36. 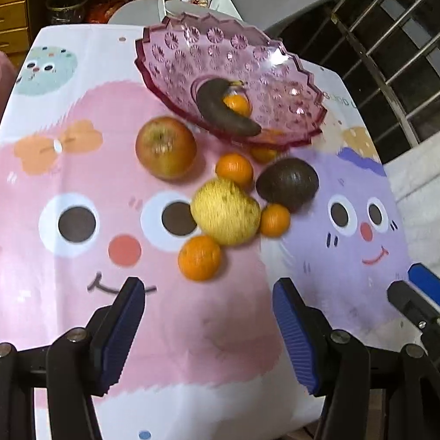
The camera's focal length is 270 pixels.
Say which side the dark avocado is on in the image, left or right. right
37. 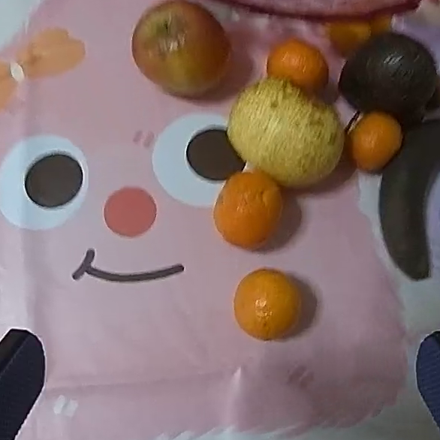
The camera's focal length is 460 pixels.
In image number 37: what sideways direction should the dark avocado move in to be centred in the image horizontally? left
